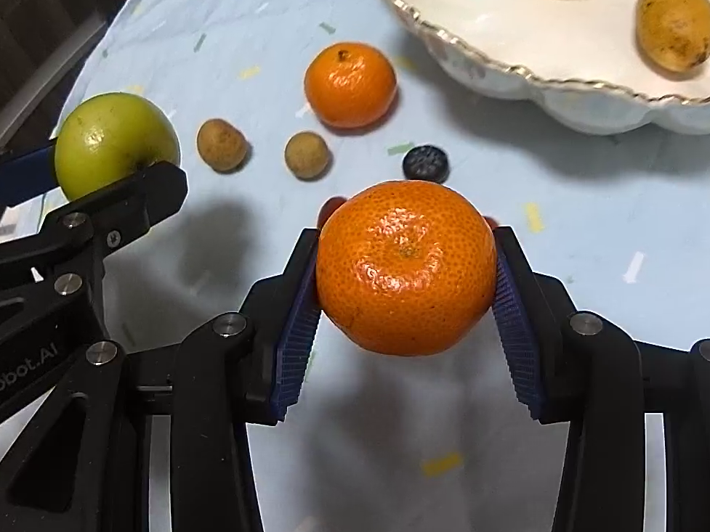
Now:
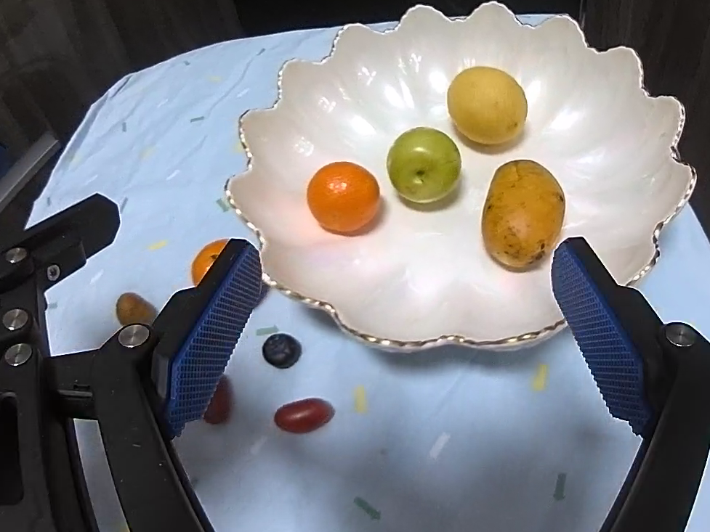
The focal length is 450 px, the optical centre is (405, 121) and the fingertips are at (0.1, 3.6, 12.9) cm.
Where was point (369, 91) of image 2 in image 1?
out of view
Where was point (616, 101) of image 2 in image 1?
out of view
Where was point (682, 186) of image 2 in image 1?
out of view
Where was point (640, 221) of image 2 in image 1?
out of view
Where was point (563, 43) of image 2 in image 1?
out of view
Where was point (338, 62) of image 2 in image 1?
out of view
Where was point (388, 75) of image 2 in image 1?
out of view
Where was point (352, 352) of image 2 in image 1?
[515, 163]
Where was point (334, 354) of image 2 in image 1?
[494, 167]
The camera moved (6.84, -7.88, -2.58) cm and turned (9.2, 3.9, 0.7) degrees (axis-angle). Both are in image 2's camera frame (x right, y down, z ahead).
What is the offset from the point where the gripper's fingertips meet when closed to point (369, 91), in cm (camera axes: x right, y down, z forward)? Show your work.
In image 1: out of view, so can't triangulate
Depth by eye ≈ 35.8 cm
Right of the camera = (x − centre x) × depth ÷ focal length = (369 − 405) × 35.8 ÷ 450 = -2.9 cm
Down from the camera = (y − centre y) × depth ÷ focal length = (91 − 121) × 35.8 ÷ 450 = -2.4 cm
From the fingertips = (right, down, depth) − fingertips = (-2.9, -2.4, 35.8) − (0.1, 3.6, 12.9) = (-3.0, -6.0, 22.9) cm
Would the fingertips close on that exact spot? no
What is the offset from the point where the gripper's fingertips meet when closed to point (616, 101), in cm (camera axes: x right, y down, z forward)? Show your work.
In image 1: out of view, so can't triangulate
Depth by eye ≈ 29.4 cm
Right of the camera ≈ 15.0 cm
Down from the camera ≈ -1.4 cm
From the fingertips = (right, down, depth) − fingertips = (15.0, -1.4, 29.4) − (0.1, 3.6, 12.9) = (14.9, -5.0, 16.5) cm
Would the fingertips close on that exact spot? no
